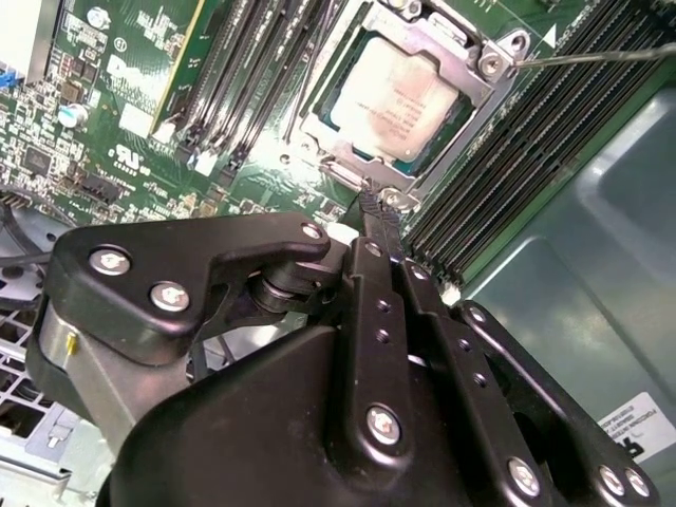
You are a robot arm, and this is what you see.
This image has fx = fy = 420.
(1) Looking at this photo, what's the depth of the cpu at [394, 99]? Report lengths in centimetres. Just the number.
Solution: 17
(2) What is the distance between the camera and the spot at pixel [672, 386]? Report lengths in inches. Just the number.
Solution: 5
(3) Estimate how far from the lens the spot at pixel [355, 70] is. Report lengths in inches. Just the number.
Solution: 7
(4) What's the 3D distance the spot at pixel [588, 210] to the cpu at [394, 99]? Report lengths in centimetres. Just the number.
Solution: 10
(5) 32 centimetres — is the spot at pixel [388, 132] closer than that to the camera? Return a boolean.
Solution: true
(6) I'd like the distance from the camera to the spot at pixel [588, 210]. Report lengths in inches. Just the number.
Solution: 7
